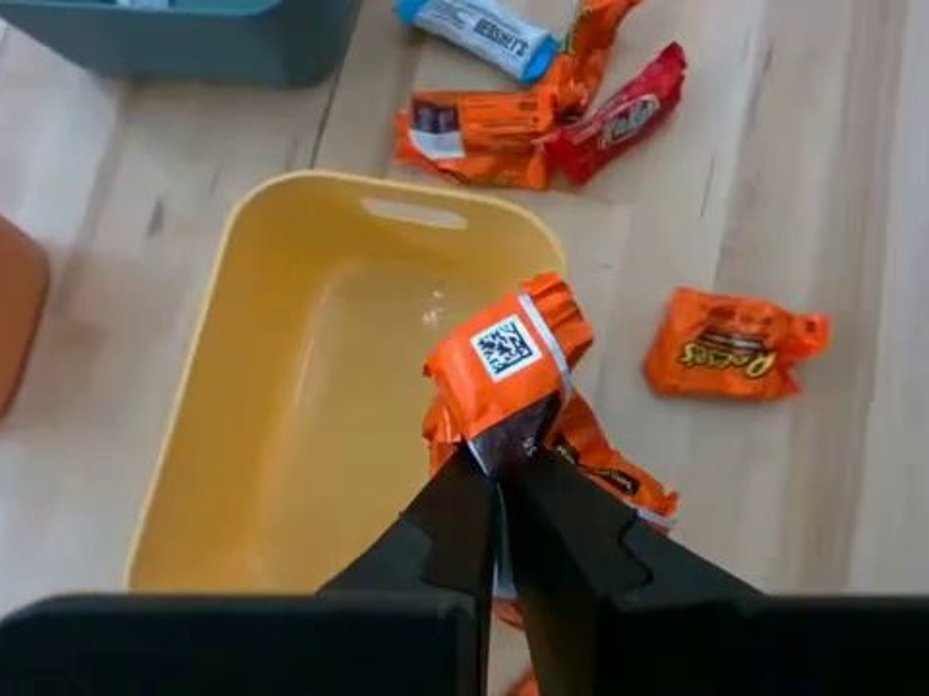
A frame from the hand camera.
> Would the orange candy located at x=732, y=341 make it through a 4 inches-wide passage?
Yep.
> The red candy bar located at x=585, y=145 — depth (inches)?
Approximately 12.2 inches.
